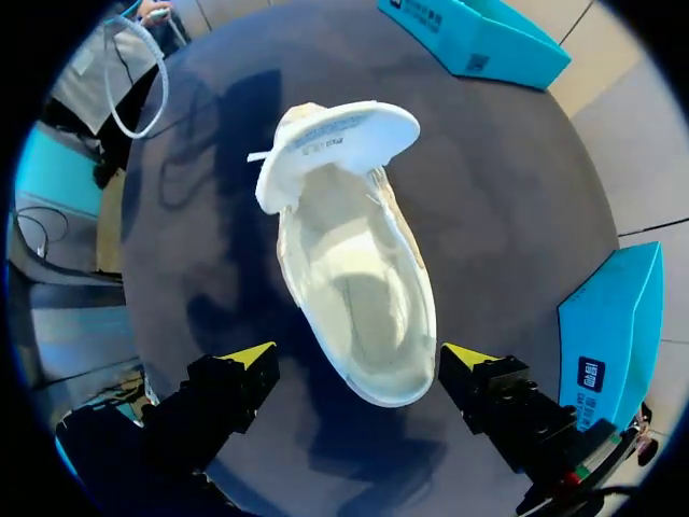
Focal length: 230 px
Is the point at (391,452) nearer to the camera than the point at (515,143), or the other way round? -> The point at (391,452).
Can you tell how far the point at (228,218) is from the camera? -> 23.4cm.
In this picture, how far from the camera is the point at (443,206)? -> 24.0cm.
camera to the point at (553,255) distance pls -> 24.1cm.
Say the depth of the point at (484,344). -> 23.0cm.
